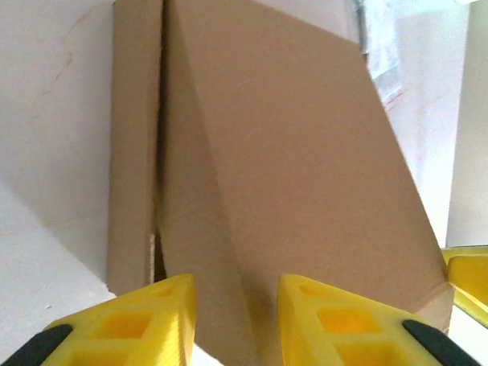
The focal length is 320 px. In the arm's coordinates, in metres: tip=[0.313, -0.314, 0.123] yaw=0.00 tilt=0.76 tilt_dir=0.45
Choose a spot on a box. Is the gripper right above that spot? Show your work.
Box: at (283, 177)
Spot straight below the gripper: (151, 240)
Gap right in the image: about 0.039 m
Gap up in the image: about 0.028 m
Image right, in the arm's axes = (cos(yaw), sin(yaw)) = (cos(0.00), sin(0.00)) = (1.000, 0.000)
Image up, in the arm's axes = (-sin(yaw), cos(yaw)) = (0.000, 1.000)
Move = gap right * image right + gap up * image up = 0.039 * (1.000, 0.000) + 0.028 * (0.000, 1.000) = (0.039, 0.028) m
Target = tip + move = (0.313, -0.314) + (0.039, 0.028) = (0.352, -0.286) m
Distance to move = sqrt(0.039^2 + 0.028^2) = 0.048 m
Lined up (within 0.02 m)? 0.048 >= 0.02, so no
